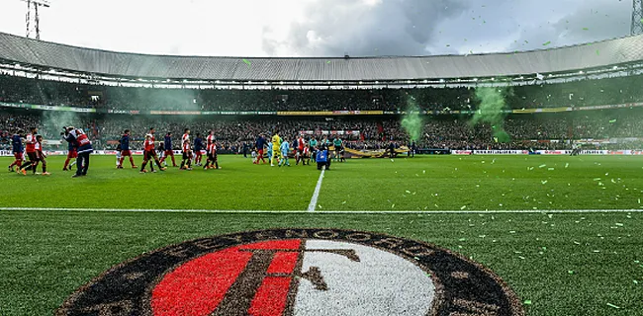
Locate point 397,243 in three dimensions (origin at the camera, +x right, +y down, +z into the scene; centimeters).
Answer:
(83, 94, 390)

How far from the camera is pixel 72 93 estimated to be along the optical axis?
48.6 m

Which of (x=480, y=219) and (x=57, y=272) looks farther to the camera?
(x=480, y=219)

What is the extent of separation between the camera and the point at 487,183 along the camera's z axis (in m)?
10.5

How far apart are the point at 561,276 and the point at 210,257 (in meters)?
3.08

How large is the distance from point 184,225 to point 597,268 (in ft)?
15.2

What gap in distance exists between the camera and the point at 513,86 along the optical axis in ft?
174

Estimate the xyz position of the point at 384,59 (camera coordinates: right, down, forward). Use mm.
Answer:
(9844, -15425, 55781)

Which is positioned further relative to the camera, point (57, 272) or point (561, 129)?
point (561, 129)

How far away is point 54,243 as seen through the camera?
3.99 m

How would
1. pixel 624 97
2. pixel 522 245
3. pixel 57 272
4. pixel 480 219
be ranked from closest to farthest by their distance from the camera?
1. pixel 57 272
2. pixel 522 245
3. pixel 480 219
4. pixel 624 97

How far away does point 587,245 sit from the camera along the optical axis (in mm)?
3852

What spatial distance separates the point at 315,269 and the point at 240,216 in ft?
8.67

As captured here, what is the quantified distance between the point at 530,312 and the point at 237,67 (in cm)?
5555

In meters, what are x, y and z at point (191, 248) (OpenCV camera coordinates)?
(-1.37, 0.95, 3.74)

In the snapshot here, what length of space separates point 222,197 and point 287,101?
4805 centimetres

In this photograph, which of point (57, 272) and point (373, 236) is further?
point (373, 236)

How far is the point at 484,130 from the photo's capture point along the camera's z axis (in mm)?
50094

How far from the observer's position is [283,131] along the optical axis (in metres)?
51.8

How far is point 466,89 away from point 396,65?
11332 millimetres

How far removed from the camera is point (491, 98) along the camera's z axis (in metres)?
52.2

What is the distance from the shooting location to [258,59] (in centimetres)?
5569

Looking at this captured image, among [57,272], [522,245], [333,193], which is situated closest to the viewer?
[57,272]
